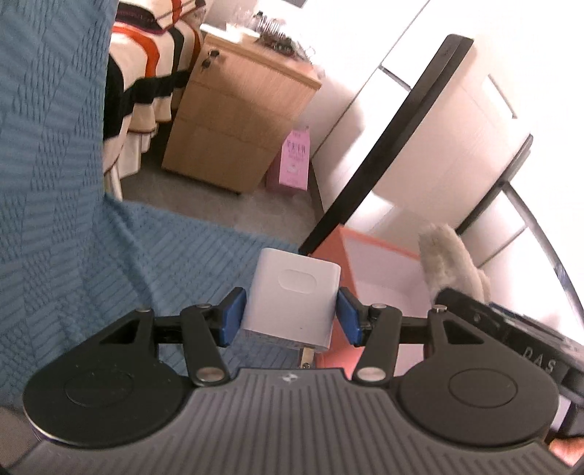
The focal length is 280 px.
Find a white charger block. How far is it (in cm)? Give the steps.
Pixel: (292, 292)
Endpoints: (250, 290), (334, 310)
Apparent span = sqrt((334 - 250)**2 + (310 - 290)**2) = 86 px
Actual span ~ 4.8 cm
Depth = focal length * actual span / apparent span = 280 * 4.8 / 86 = 15.6 cm
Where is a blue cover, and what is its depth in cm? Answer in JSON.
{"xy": [84, 258], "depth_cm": 31.0}
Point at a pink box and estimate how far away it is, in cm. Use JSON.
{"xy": [287, 175], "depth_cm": 127.6}
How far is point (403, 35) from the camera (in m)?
1.03
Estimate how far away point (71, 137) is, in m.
0.23
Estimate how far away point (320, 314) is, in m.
0.14
